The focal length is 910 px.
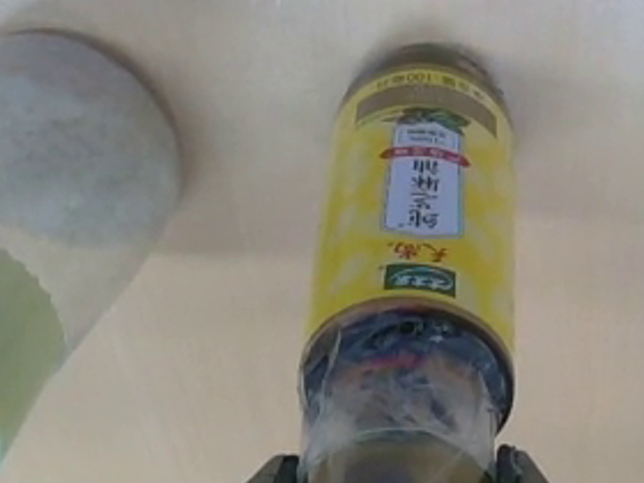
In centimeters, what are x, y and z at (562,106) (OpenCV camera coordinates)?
(6.1, -3.4, 23.1)

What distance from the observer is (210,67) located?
0.785ft

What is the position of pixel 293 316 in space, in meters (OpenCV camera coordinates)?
(-0.008, 0.023, 0.282)

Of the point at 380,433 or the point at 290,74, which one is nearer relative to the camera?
the point at 380,433

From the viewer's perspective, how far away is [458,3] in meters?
0.221

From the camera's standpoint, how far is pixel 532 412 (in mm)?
292

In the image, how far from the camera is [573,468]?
0.304 meters

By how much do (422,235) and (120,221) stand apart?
8.5 centimetres

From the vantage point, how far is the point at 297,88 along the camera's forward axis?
0.239 meters

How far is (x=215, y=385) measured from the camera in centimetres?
30.2

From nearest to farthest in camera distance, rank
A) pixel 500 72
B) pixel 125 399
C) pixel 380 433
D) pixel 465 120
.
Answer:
pixel 380 433
pixel 465 120
pixel 500 72
pixel 125 399

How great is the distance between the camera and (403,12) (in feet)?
0.736

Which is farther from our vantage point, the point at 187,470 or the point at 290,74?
the point at 187,470

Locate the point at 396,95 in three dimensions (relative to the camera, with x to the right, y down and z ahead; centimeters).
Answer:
(1.7, -3.2, 20.9)

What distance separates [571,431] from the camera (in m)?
0.295

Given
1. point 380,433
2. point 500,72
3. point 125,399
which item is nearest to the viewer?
point 380,433

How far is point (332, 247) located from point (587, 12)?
0.093 meters

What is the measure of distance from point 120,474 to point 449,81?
0.200 meters

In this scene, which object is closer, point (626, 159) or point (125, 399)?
point (626, 159)

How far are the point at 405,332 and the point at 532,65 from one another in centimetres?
10.8

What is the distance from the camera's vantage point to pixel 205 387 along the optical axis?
0.994 feet

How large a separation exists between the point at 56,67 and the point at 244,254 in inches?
2.84

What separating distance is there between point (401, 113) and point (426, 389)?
8.2 cm
